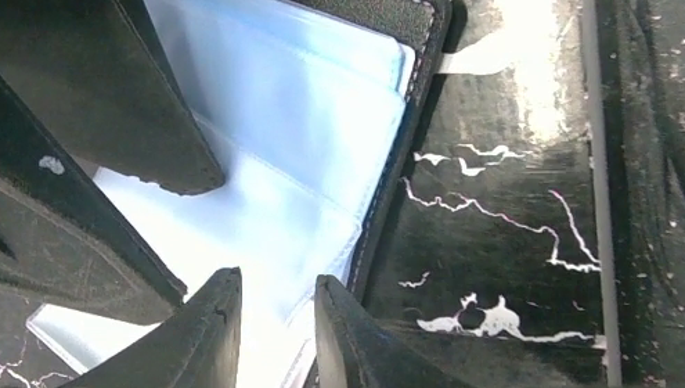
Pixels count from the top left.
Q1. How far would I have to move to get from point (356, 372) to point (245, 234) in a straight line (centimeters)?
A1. 9.7

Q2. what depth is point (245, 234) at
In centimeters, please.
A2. 17.5

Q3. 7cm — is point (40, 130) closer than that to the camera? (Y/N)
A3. N

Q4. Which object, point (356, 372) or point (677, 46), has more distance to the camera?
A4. point (677, 46)

